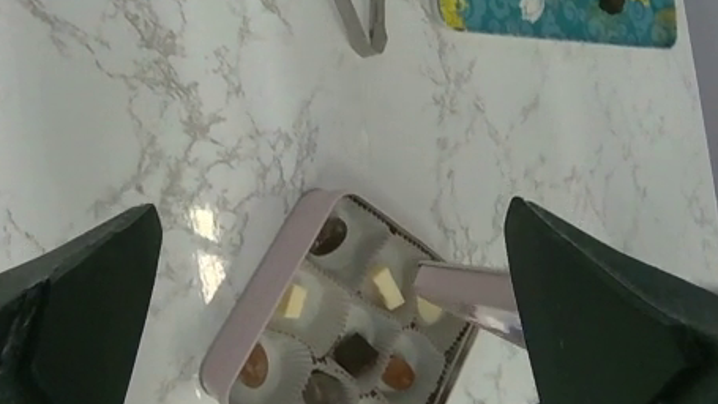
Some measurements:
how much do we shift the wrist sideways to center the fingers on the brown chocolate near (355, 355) 0.7 in right
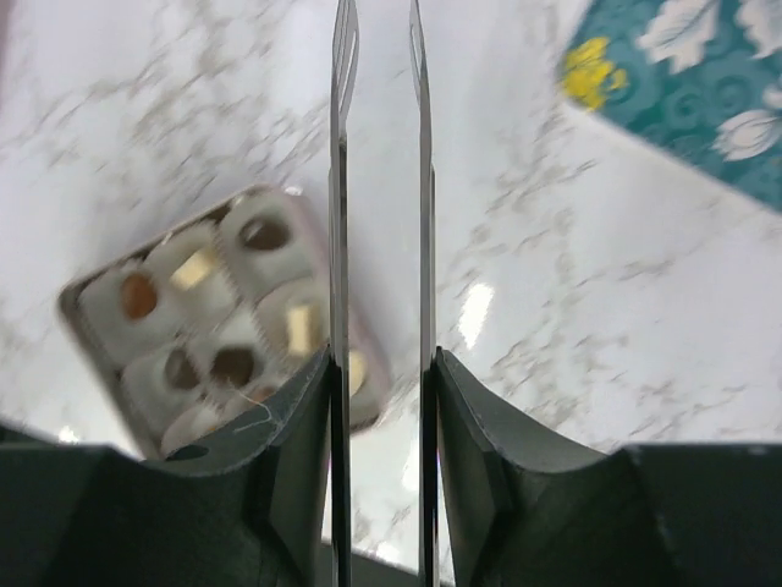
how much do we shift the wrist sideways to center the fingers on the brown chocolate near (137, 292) 7.3 in left
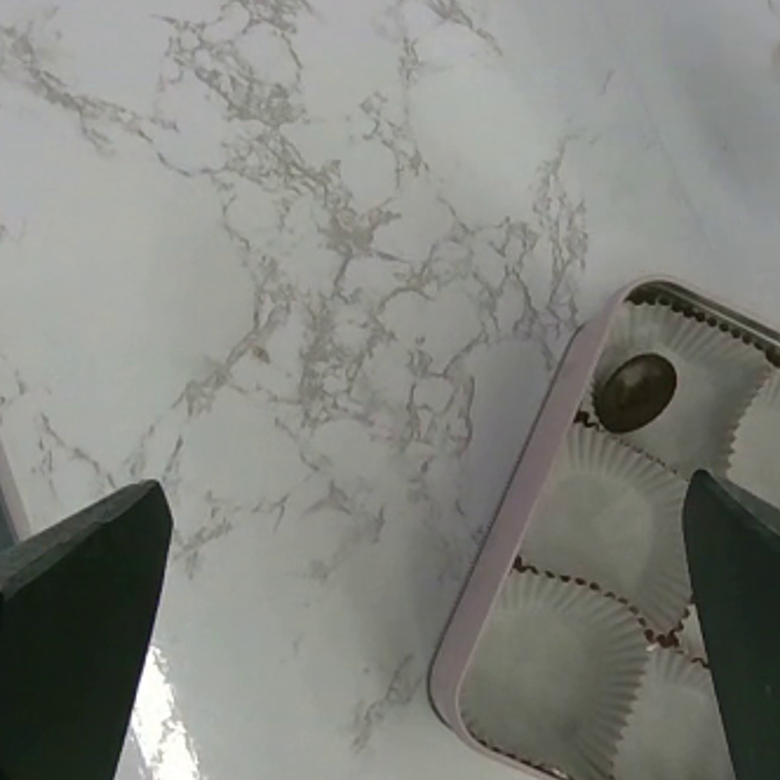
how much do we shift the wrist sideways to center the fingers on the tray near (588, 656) 2.4 in right
